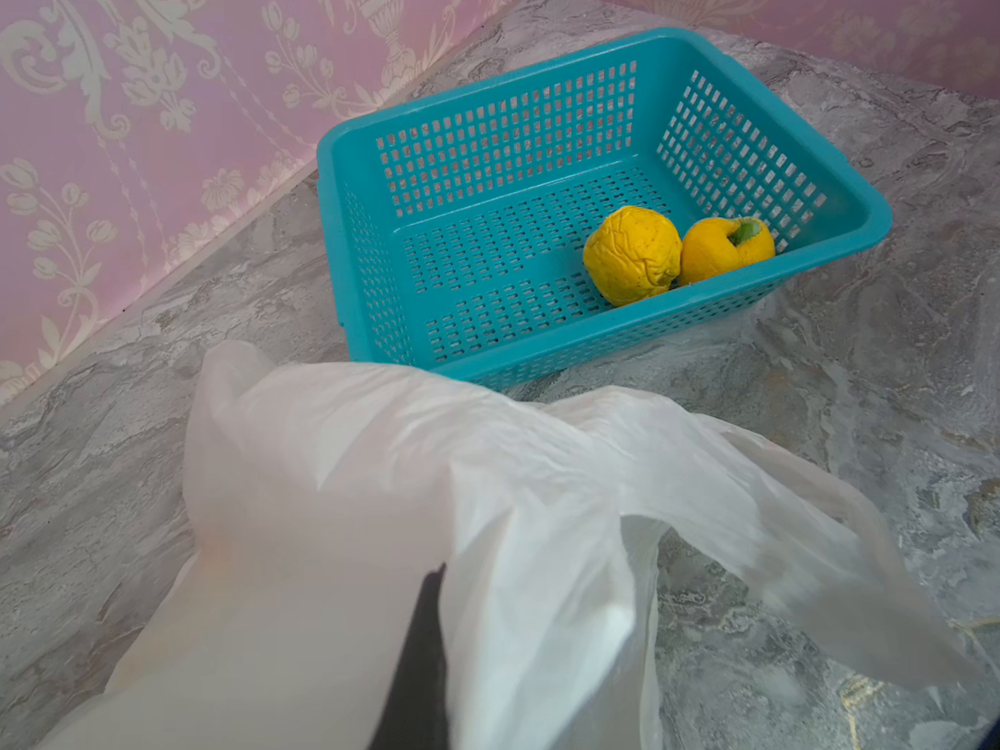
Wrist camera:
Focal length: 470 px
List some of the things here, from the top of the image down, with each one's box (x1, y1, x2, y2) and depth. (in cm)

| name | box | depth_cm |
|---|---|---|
| teal plastic basket | [318, 29, 891, 388] | 47.9 |
| yellow fruit | [583, 206, 682, 306] | 36.5 |
| yellow fruit | [681, 218, 775, 285] | 35.4 |

